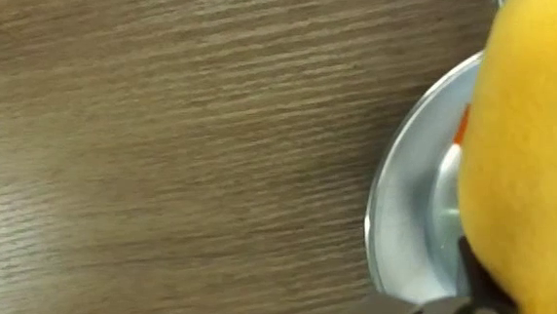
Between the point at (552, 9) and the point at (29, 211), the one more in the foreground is the point at (552, 9).
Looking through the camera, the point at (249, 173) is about 273 millimetres away.
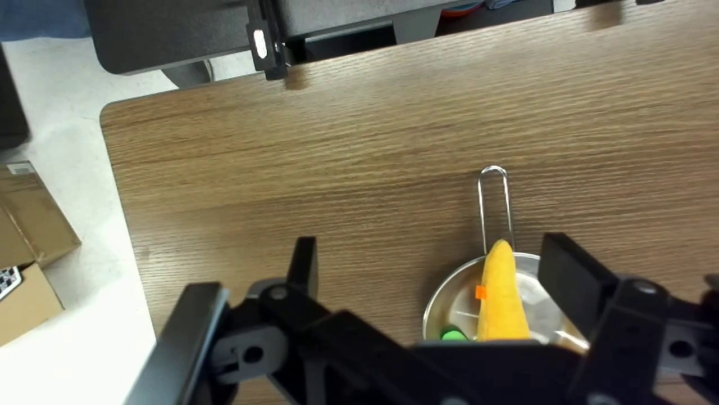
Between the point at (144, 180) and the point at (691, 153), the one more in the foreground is the point at (691, 153).
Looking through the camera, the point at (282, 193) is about 367 millimetres away.
